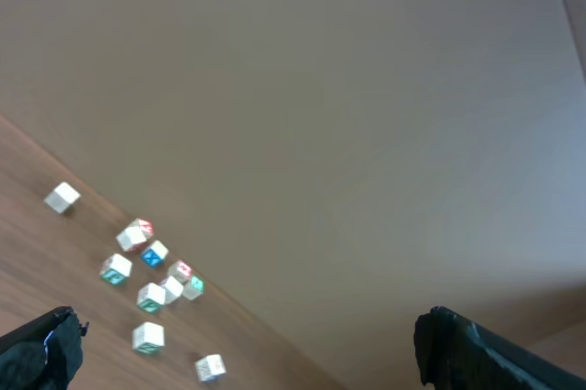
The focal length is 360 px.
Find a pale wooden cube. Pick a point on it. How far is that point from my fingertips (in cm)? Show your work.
Where the fingertips would meet: at (251, 326), depth ≈ 9.5 cm
Pale wooden cube: at (63, 196), depth ≈ 53.1 cm
Forward = object depth - fingertip depth = 53.1 - 9.5 = 43.6 cm
Right of the fingertips ≈ -28.5 cm
Down from the fingertips ≈ -3.8 cm
Total distance = √(forward² + right² + down²) = √(43.6² + (-28.5)² + (-3.8)²) = 52.2 cm
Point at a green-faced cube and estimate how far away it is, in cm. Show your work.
Position in the image: (149, 335)
Edge pixels: (148, 322), (148, 354)
Size in pixels = 354 - 322 = 32 px
Actual size ≈ 4.5 cm
Distance = focal length · actual size / size in pixels = 360 · 4.5 / 32 = 50.6 cm
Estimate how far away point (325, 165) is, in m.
0.632
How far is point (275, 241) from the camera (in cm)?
71.8
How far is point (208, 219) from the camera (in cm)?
68.7
